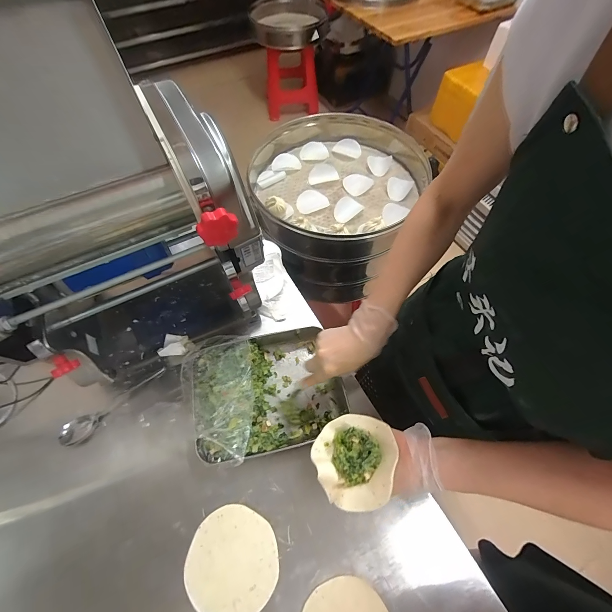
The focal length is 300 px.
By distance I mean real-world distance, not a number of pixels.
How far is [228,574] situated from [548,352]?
499 mm

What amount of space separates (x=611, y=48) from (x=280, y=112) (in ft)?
7.809

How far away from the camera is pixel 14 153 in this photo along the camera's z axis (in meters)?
0.353

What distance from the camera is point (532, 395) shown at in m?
0.263

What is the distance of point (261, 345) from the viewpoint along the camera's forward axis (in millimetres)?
570

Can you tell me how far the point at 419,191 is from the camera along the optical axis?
892mm

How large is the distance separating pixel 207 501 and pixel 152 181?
0.465m

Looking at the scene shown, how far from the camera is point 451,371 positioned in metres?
0.396

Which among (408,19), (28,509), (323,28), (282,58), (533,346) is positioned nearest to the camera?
(533,346)

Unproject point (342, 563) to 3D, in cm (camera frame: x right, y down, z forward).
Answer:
(5.3, 37.5, 43.1)

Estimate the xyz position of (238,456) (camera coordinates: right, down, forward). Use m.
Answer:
(-0.103, 0.229, 0.453)

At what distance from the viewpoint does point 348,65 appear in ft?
6.564

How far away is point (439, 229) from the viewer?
1.321 ft

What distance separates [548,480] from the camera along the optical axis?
11.93 inches

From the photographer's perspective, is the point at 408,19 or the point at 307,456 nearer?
the point at 307,456

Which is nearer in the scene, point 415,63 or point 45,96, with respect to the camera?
point 45,96

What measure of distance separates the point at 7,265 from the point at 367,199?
2.653 ft

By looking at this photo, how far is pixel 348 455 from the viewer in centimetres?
40.8

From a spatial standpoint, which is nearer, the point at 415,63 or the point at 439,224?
the point at 439,224

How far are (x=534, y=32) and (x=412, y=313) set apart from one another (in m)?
0.365

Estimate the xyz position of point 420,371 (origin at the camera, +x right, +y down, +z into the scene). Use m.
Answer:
(0.180, 0.103, 0.468)

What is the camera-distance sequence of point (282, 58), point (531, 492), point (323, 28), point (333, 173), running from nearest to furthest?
point (531, 492), point (333, 173), point (323, 28), point (282, 58)

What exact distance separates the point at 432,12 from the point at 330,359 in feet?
6.241
